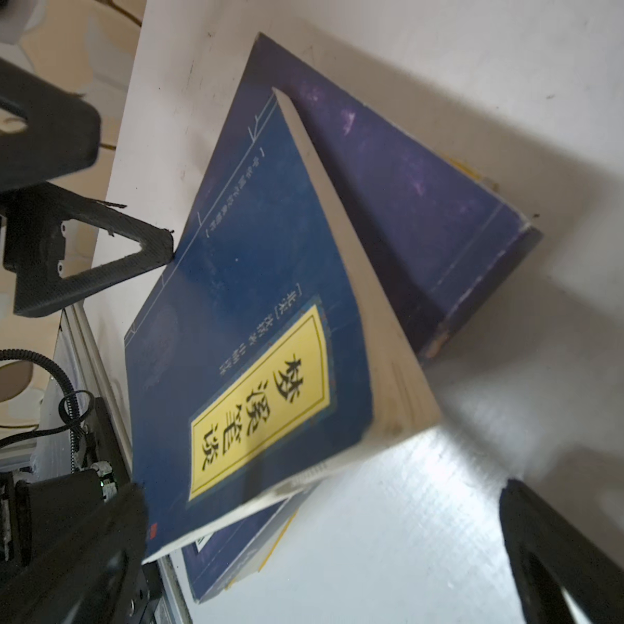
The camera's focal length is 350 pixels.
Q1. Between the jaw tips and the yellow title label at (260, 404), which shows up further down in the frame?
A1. the jaw tips

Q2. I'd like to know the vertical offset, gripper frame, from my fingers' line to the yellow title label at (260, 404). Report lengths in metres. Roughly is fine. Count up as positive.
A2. 0.01

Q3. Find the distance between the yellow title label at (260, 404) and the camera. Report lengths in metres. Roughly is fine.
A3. 0.11

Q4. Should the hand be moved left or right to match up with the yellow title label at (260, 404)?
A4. left

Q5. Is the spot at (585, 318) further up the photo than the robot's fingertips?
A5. yes

